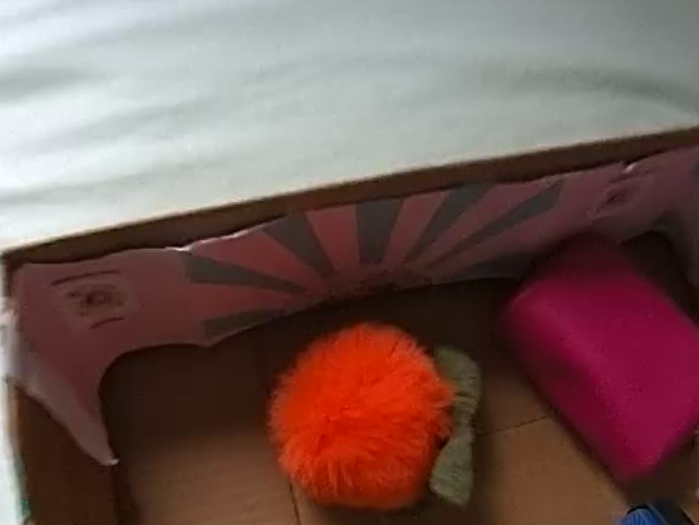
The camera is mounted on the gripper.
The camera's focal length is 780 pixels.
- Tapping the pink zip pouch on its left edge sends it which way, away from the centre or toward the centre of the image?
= away from the centre
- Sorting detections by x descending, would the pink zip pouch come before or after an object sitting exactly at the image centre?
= before
